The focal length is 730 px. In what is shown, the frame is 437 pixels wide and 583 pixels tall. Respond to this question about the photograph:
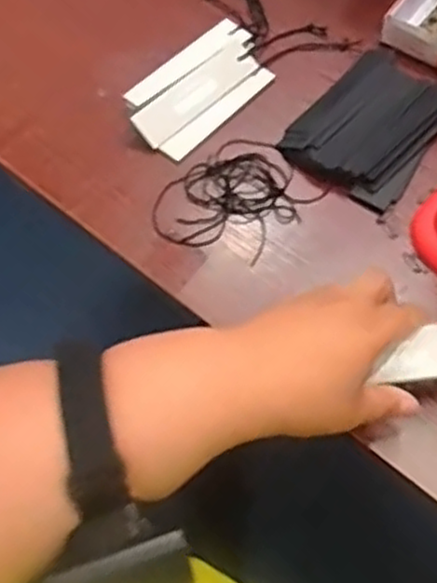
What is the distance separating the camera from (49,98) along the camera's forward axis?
2.049ft

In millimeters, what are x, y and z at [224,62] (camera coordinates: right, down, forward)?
(5, -202, 621)

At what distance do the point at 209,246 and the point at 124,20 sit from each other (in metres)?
0.268

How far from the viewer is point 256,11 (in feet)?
2.242

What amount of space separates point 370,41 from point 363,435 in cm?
37.2

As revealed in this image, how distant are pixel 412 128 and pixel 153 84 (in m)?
0.221

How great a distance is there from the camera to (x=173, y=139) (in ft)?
1.939

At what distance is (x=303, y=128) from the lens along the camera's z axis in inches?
23.35

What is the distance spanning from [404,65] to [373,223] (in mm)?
163

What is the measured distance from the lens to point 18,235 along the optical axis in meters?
1.411

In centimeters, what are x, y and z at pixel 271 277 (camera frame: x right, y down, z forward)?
(3.9, -1.3, 53.9)

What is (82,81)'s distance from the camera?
2.096ft

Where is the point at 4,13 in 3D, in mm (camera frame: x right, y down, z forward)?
(-207, -269, 681)

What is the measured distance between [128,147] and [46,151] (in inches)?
2.62

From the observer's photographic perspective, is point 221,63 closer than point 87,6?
Yes

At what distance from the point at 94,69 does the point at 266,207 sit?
8.59 inches

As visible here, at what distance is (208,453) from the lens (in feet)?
1.278

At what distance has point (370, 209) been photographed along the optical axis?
0.565 metres

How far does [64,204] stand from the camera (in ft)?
1.890
